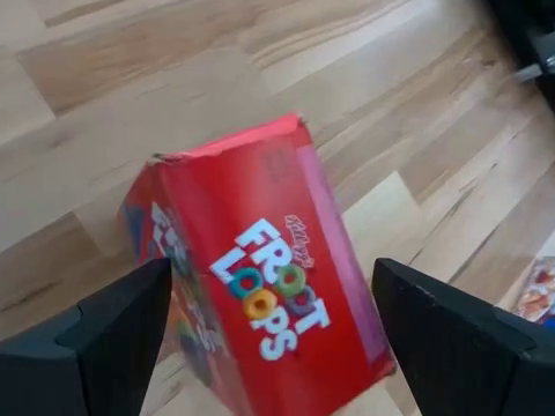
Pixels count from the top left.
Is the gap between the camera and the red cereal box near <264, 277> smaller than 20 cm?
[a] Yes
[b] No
a
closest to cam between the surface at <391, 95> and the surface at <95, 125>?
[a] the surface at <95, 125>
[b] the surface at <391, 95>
a
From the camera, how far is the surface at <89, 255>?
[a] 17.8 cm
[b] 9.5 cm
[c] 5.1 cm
a
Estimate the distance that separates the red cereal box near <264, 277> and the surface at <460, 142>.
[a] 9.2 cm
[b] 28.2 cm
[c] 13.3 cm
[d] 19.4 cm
b
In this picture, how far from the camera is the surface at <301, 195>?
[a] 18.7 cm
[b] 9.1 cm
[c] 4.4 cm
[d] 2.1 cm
b
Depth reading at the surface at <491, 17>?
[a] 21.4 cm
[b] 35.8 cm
b
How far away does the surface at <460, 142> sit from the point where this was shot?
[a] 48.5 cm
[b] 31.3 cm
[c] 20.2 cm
b
